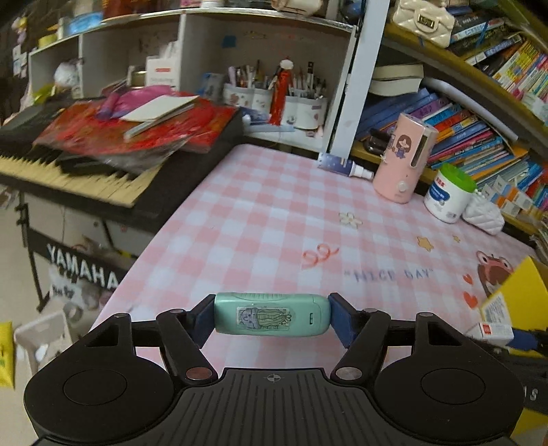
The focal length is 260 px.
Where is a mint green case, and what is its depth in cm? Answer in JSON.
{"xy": [272, 314], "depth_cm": 12.8}
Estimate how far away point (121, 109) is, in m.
0.417
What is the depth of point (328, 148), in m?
0.524
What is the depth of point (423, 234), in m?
0.395
